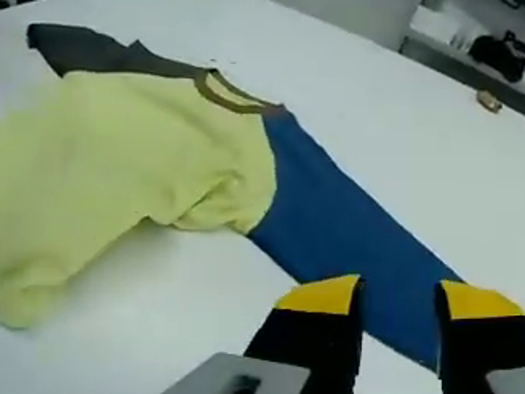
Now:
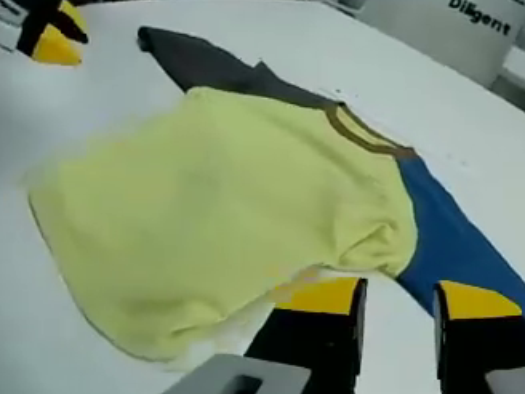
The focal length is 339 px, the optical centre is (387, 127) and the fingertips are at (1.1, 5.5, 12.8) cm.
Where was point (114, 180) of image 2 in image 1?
out of view
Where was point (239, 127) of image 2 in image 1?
[106, 103]
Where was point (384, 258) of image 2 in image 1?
[233, 214]
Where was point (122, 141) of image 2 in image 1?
[2, 130]
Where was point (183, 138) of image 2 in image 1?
[53, 120]
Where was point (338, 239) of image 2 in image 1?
[179, 196]
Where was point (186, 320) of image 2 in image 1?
[32, 279]
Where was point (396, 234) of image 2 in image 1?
[242, 187]
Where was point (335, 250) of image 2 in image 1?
[175, 208]
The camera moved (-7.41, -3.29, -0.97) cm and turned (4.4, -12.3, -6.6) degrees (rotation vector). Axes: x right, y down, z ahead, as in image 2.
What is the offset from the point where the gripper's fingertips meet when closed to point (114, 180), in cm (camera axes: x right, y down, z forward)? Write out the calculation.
In image 1: out of view, so can't triangulate
Depth ≈ 18.1 cm
Right of the camera ≈ -19.5 cm
Down from the camera ≈ 3.7 cm
From the fingertips = (right, down, depth) - fingertips = (-19.5, 3.7, 18.1) - (1.1, 5.5, 12.8) = (-20.6, -1.8, 5.3) cm
Would the fingertips close on that exact spot? no
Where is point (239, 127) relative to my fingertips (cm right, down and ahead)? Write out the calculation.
In image 1: (106, 103)
Lens distortion: too large to triangulate
Depth ≈ 31.8 cm
Right of the camera ≈ -14.9 cm
Down from the camera ≈ -0.1 cm
From the fingertips = (right, down, depth) - fingertips = (-14.9, -0.1, 31.8) - (1.1, 5.5, 12.8) = (-16.0, -5.6, 19.0) cm
Would the fingertips close on that exact spot? no
